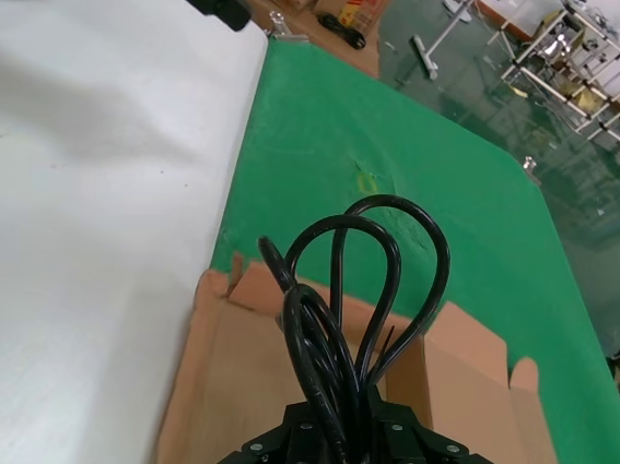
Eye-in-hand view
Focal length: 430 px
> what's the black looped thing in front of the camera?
It's a bundled black cable.
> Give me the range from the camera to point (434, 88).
310.2 centimeters from the camera.
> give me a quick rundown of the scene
A gripper is holding a coiled black cable over an open cardboard box on a green surface. There's a white surface on the left, and a dark green floor with metal framing in the background at the upper right.
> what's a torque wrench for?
It tightens a bolt or nut to a set torque.
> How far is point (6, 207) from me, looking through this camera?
I'd say 34.1 centimeters.
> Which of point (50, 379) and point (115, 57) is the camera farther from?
I think point (115, 57).
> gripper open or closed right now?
It looks closed on the item it's holding.
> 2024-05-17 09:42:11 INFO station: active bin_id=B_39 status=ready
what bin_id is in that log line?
The bin_id is B_39.
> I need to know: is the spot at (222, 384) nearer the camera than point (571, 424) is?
Yes
